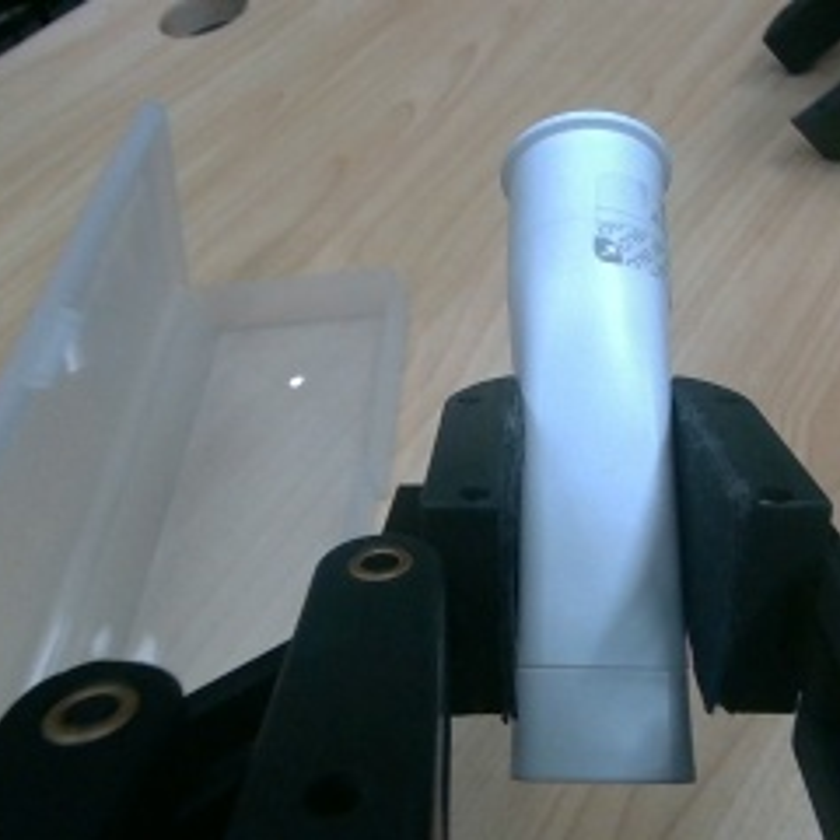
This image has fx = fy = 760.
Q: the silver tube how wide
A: 1.8 centimetres
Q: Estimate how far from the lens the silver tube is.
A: 9.5 centimetres
